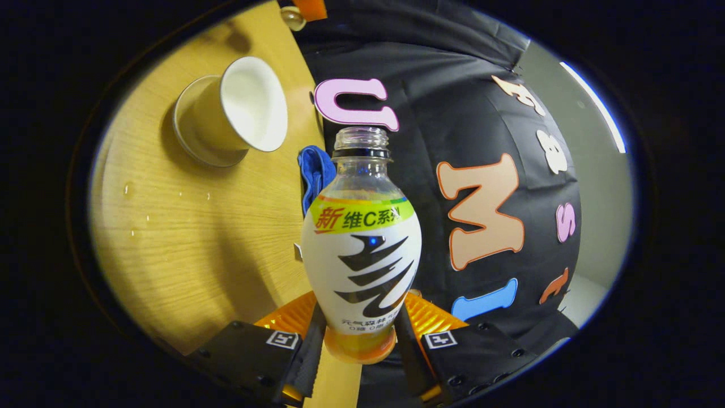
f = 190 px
In this picture, how far from the camera is the blue towel at [315, 170], in cm?

36.3

Give the depth of point [463, 147] relative to the camera. (Unit: cm)

55.1

Depth reading at point [342, 71], in cm?

58.2

